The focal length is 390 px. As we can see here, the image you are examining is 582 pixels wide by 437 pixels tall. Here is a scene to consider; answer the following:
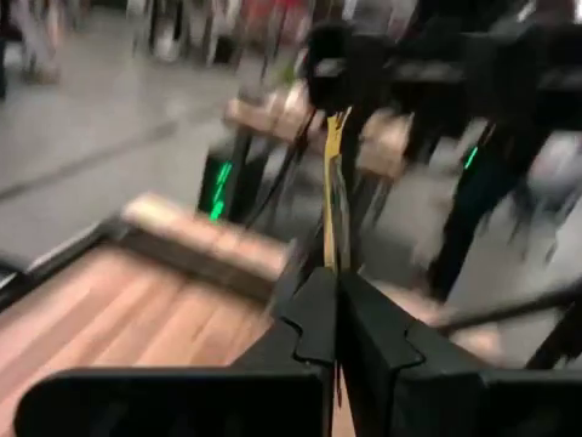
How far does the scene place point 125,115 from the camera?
3.52 m

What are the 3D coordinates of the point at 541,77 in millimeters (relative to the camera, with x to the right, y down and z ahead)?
(149, -84, 227)

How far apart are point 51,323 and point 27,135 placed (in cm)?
278.3

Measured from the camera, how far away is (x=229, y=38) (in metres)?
4.88

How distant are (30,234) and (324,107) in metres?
2.06

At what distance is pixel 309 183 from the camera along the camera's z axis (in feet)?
8.96

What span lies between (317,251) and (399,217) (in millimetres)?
2594

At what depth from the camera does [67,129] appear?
3003 mm

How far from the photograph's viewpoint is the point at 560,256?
306.6cm

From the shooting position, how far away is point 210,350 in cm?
54.1

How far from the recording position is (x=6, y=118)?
113.79 inches

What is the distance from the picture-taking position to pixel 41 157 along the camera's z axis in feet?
8.40

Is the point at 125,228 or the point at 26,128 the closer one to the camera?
the point at 125,228

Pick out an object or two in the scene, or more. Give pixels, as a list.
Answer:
- thin yellow tea sachet (332, 182)

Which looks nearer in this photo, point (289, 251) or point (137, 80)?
point (289, 251)

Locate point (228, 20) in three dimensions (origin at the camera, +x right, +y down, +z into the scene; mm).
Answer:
(-755, -2412, 4805)

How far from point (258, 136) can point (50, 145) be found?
1.87 m

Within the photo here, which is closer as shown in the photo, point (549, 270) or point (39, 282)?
point (39, 282)
